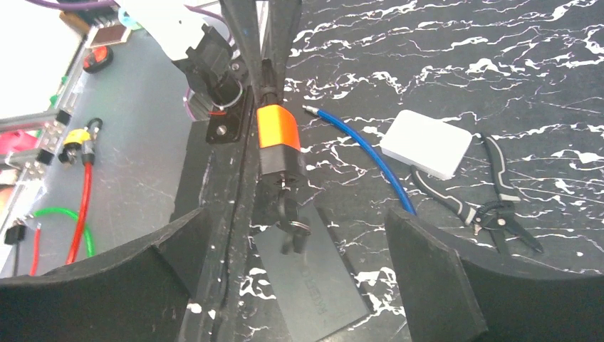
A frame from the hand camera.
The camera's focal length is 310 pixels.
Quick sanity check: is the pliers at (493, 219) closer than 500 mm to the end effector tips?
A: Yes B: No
A
